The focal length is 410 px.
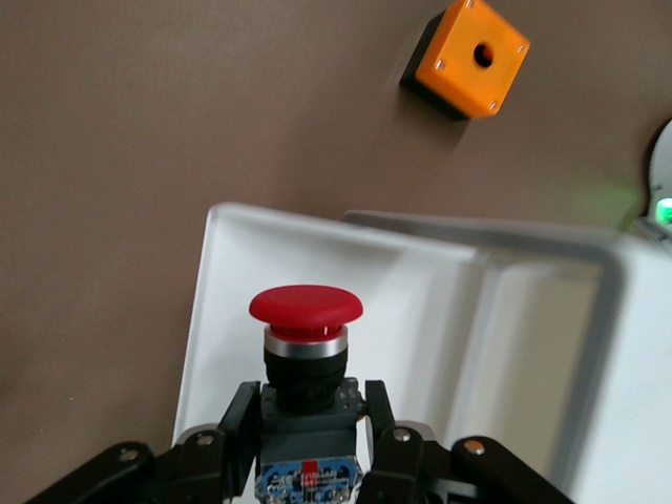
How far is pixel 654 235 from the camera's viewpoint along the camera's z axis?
1.808ft

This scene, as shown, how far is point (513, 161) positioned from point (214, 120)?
32.3cm

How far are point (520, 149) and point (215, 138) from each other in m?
0.329

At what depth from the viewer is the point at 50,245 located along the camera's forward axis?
0.326 meters

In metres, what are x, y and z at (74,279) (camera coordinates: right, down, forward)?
(-0.220, 0.022, 0.336)

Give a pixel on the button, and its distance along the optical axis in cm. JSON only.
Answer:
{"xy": [306, 306], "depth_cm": 13.3}

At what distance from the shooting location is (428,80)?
1.173 ft

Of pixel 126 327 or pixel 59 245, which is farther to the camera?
pixel 126 327

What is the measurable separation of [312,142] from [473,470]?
327mm

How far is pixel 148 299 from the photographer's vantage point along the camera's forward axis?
1.174ft

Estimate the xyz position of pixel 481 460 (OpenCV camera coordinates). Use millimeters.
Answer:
(36, 52, 101)

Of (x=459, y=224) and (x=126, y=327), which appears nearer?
(x=459, y=224)

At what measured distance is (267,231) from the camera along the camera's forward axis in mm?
231

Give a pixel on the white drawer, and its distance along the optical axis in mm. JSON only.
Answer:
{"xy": [420, 284], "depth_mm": 258}

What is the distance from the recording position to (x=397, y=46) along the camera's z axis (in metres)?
0.388

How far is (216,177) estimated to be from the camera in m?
0.358

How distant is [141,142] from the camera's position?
334 millimetres

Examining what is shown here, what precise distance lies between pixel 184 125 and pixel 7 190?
0.142 m

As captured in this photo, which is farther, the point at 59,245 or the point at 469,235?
the point at 59,245
